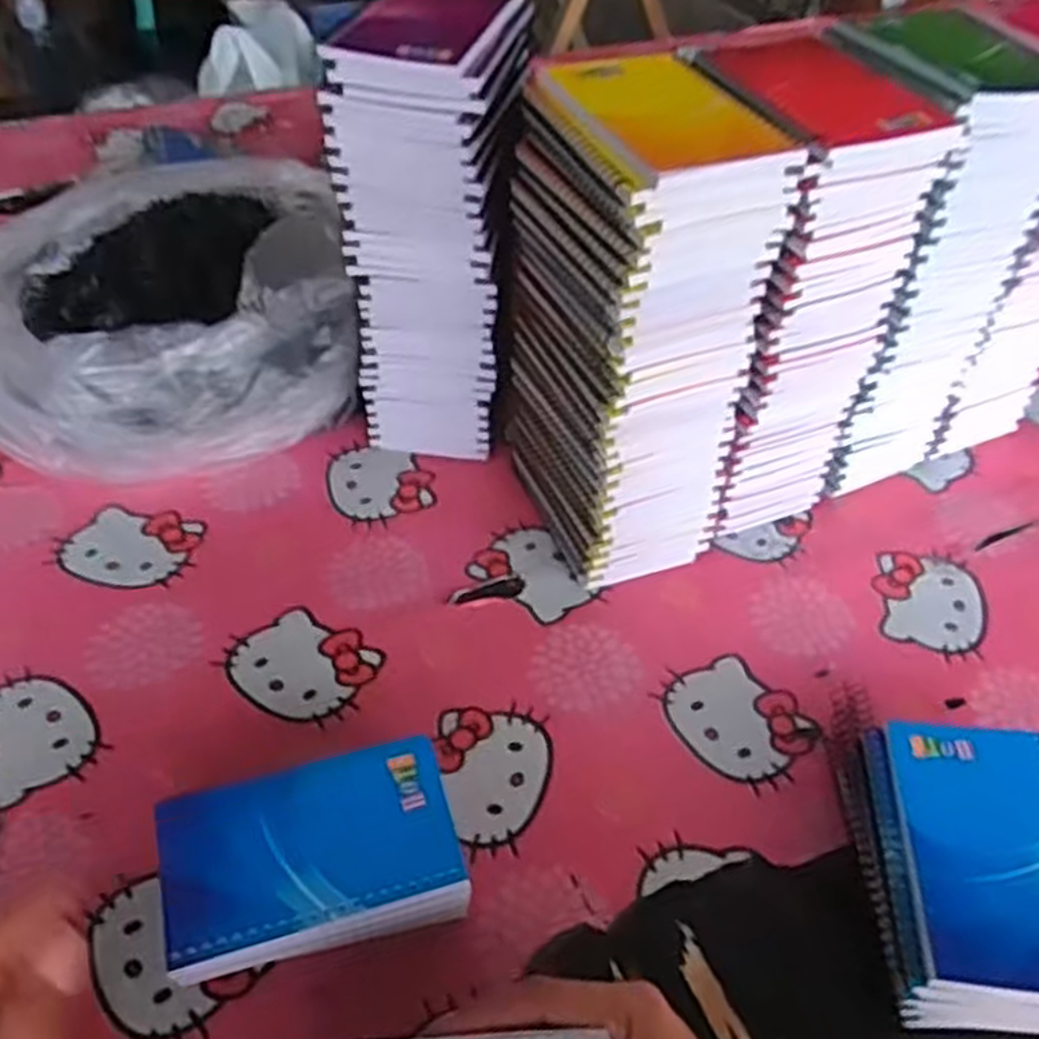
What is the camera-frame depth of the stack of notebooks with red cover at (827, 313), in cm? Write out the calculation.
Opposite edges: (789, 28), (811, 506)
Actual span across the view ≈ 29.9 cm
Span in the image = √((811 - 789)² + (506 - 28)²) = 479 px
Focal length ≈ 950 px
Depth = focal length · actual span / span in the image = 950 · 29.9 / 479 = 59.3 cm
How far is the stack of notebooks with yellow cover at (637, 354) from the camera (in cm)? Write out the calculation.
Opposite edges: (677, 56), (593, 589)
Actual span across the view ≈ 32.6 cm
Span in the image = √((677 - 593)² + (589 - 56)²) = 540 px
Depth = focal length · actual span / span in the image = 950 · 32.6 / 540 = 57.4 cm
